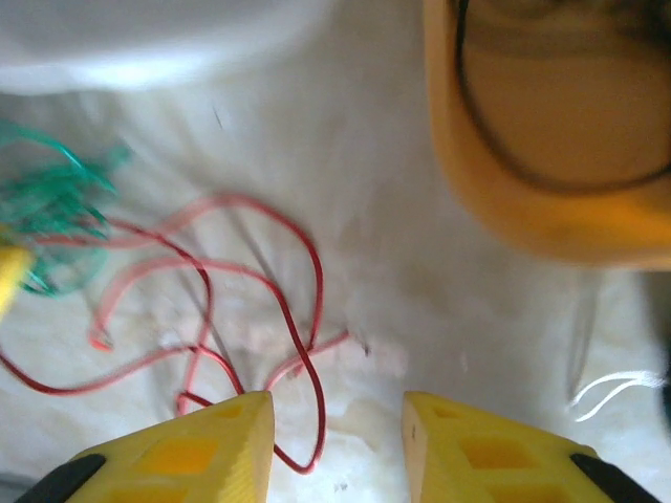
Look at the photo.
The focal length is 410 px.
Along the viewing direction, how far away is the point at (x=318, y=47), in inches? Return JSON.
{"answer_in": 7}
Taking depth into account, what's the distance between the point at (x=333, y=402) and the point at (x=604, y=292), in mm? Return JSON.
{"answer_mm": 141}
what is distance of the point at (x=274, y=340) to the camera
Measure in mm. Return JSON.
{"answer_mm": 209}
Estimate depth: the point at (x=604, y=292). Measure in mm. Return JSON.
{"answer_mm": 190}
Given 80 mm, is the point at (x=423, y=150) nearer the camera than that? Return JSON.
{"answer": false}
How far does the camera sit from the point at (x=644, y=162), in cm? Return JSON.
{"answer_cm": 17}
